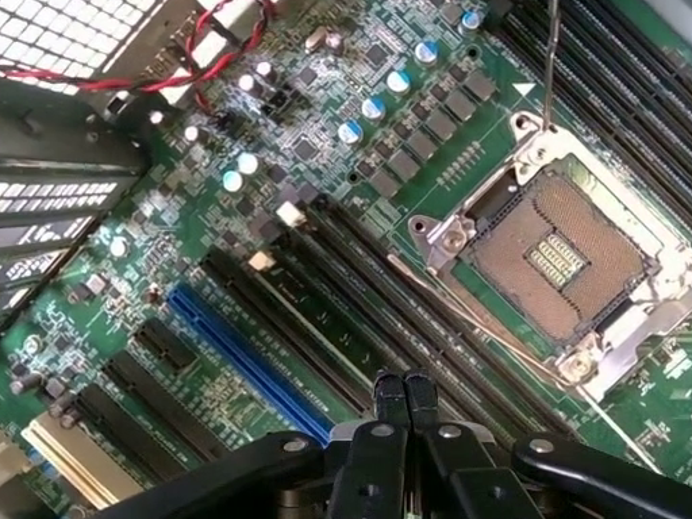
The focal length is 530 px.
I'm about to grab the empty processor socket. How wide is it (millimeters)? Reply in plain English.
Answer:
The empty processor socket measures 59 millimetres across.
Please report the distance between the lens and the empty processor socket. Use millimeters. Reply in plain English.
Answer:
The empty processor socket has a depth from the camera of 208 millimetres.
